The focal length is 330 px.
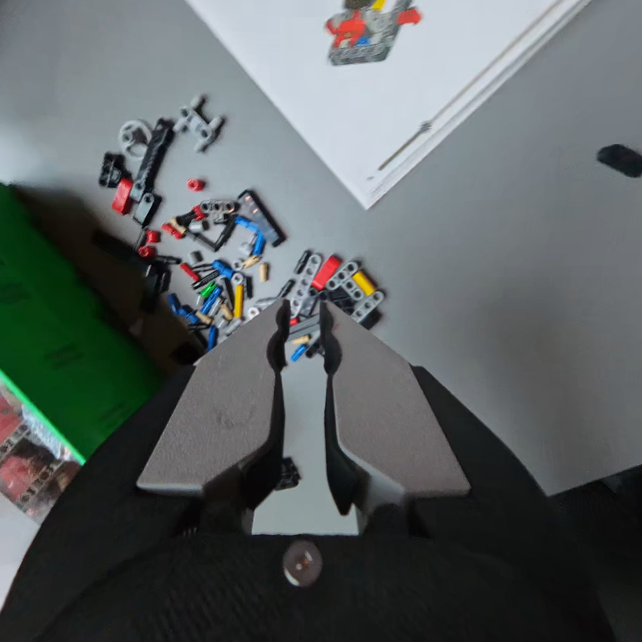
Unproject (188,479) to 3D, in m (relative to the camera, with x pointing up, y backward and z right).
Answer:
(-0.032, -0.063, -0.027)

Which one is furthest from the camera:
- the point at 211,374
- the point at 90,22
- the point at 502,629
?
the point at 90,22

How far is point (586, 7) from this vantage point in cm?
17.1

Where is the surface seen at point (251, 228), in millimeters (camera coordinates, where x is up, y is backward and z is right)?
(60, -215, -47)

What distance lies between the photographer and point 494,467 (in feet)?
0.22

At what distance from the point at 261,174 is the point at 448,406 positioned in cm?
18.5

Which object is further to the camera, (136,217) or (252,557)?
(136,217)

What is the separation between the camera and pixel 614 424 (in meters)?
0.23

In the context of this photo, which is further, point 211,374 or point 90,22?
point 90,22

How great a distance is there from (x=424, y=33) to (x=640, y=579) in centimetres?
42.3

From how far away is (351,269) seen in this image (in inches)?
8.52

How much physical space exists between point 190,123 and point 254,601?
0.765ft

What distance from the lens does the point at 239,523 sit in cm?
5.6

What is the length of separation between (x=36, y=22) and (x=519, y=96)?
28.6 centimetres

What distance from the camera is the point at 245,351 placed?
0.10m

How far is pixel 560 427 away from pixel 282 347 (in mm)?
226

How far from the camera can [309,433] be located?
0.26 metres

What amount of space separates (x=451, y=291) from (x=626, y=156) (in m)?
0.10

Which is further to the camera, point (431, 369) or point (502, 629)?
point (431, 369)

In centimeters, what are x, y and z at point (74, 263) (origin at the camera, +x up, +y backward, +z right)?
(4.4, -24.2, -18.9)

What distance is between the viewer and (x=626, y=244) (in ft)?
0.65

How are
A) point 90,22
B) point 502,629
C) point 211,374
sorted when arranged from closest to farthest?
point 502,629 < point 211,374 < point 90,22

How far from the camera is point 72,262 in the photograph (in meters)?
0.24
